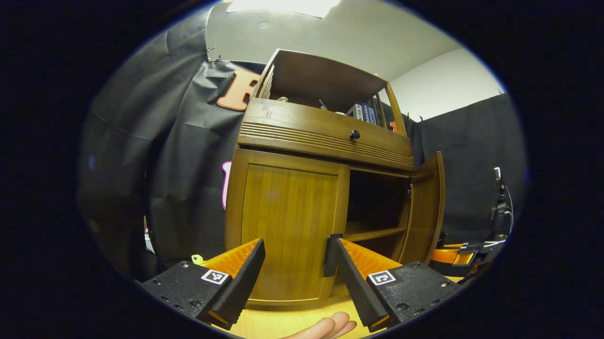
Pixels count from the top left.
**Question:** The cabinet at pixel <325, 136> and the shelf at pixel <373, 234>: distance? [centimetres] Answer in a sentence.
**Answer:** The cabinet at pixel <325, 136> and the shelf at pixel <373, 234> are 32.0 cm apart.

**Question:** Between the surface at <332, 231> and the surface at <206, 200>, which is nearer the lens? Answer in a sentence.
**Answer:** Between the surface at <206, 200> and the surface at <332, 231>, the one closer to the camera is the surface at <332, 231>.

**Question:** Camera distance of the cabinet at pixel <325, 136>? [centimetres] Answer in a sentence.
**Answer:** Judging by eye, the cabinet at pixel <325, 136> is 34.1 cm from the camera.

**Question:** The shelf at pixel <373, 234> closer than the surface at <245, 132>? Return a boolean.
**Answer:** false

